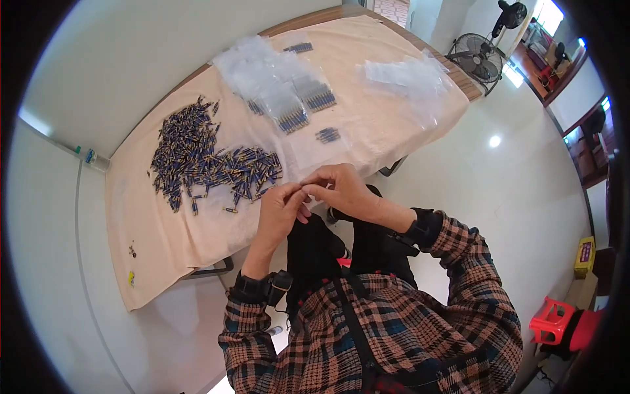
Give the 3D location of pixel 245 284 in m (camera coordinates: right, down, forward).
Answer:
(-0.113, 0.135, 0.293)

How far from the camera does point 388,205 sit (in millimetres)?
295

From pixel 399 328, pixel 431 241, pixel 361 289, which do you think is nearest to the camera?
pixel 399 328

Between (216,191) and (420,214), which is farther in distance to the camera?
(216,191)

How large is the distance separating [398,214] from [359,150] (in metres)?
0.169

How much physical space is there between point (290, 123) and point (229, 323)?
1.393ft

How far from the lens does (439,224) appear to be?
0.287m

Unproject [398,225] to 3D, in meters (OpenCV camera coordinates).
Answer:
(0.130, 0.039, 0.294)

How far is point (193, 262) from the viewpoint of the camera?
0.379 m

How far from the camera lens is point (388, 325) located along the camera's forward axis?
8.86 inches

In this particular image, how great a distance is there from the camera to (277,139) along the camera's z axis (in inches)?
16.79

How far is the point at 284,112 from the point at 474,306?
0.506 m

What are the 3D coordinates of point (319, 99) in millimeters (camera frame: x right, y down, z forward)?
(9, -242, 437)

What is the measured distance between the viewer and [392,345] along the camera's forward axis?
0.594 feet

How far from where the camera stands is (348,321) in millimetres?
242

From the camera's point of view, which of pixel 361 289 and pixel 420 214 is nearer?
pixel 420 214

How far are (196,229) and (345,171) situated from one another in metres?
0.355

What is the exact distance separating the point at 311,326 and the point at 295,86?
513 millimetres

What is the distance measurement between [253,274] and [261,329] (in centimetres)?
12.5

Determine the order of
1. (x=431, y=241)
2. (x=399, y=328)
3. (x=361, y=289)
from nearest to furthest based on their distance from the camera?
(x=399, y=328)
(x=431, y=241)
(x=361, y=289)

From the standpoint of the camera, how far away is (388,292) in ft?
1.005

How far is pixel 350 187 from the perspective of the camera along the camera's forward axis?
29.3 centimetres

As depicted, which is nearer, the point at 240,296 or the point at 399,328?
the point at 399,328
